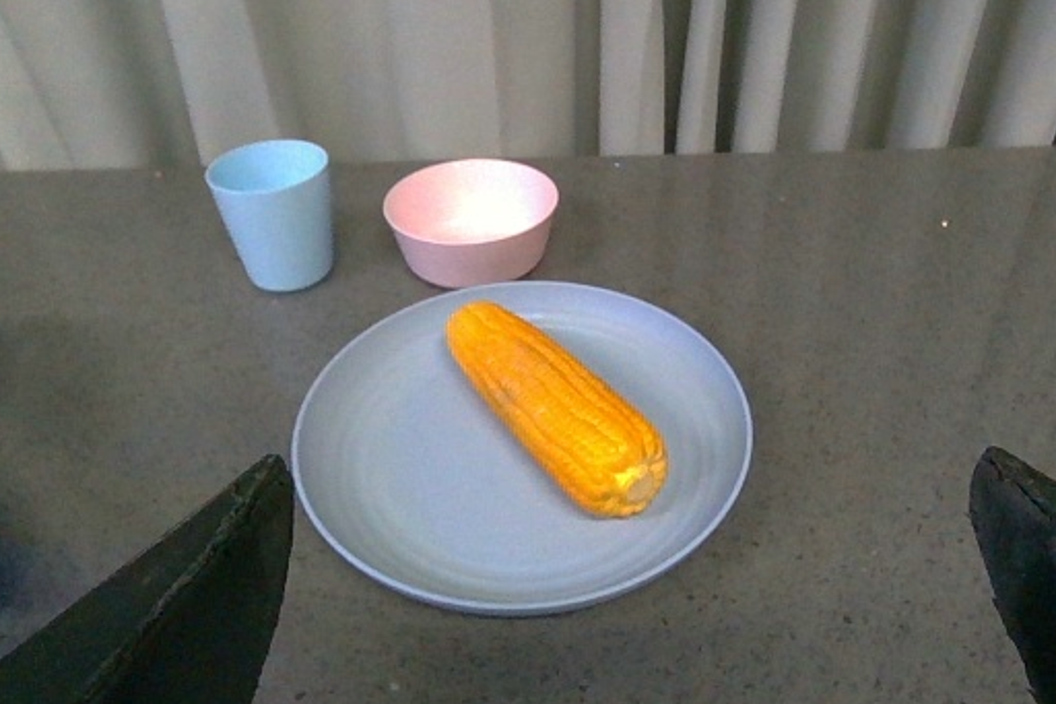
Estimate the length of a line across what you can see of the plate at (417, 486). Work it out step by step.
Physical span ≈ 21.8 cm
Edge pixels: (293, 448), (751, 448)
Span in the image = 751 - 293 = 458 px
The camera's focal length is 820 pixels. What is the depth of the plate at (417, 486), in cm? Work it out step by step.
Depth = focal length * physical span / span in the image = 820 * 21.8 / 458 = 39.0 cm
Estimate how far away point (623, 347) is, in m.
0.47
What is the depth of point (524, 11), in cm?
65.4
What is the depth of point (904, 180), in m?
0.69
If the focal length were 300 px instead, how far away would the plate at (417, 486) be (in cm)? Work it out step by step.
Depth = focal length * physical span / span in the image = 300 * 21.8 / 458 = 14.3 cm
